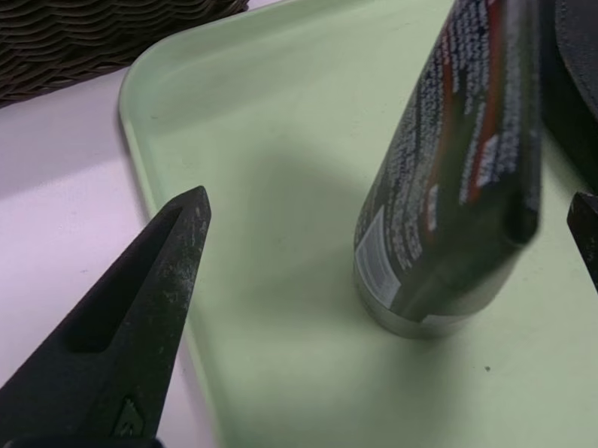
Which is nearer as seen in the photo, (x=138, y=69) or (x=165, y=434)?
(x=165, y=434)

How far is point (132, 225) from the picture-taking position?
199 mm

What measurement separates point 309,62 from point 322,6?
32mm

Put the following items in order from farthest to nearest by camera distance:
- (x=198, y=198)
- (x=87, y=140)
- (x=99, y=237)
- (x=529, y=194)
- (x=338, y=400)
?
(x=87, y=140) > (x=99, y=237) > (x=338, y=400) > (x=198, y=198) > (x=529, y=194)

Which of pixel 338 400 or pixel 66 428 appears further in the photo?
pixel 338 400

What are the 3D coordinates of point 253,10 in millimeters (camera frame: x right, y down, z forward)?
(-20, -98, 225)

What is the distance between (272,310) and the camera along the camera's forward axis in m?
0.175

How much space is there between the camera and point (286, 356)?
0.168 metres

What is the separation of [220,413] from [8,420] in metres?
0.103

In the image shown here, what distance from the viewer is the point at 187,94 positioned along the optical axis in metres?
0.220

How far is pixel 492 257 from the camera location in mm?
78

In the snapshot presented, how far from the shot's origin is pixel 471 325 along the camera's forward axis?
165mm

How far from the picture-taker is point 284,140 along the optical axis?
20.6 cm

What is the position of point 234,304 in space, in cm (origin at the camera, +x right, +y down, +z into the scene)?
(-2.3, 2.9, 17.8)

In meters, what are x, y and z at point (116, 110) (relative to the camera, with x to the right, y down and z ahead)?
(-0.080, -0.051, 0.225)

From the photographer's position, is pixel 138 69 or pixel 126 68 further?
pixel 126 68

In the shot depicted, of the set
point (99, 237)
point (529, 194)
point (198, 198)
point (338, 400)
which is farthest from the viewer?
point (99, 237)

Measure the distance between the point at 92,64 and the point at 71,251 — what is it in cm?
8.6

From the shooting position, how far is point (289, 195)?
195 millimetres

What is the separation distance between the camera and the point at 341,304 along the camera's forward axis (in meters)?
0.174

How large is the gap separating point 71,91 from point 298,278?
0.141 m

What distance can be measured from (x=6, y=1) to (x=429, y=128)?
158mm
